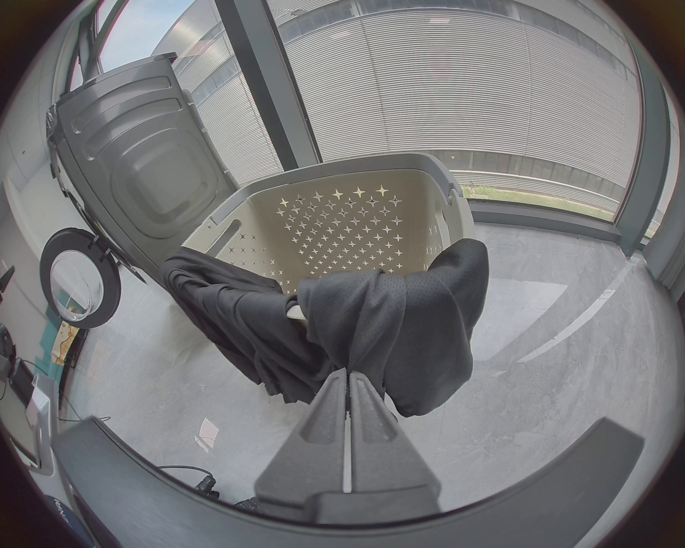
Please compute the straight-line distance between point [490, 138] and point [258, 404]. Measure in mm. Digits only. 1050
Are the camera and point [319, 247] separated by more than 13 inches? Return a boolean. True
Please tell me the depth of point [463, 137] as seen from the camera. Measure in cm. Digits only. 45.8
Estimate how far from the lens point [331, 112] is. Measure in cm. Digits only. 52.1
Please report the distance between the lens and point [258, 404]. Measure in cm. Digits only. 38.9
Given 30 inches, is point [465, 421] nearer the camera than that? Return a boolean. True
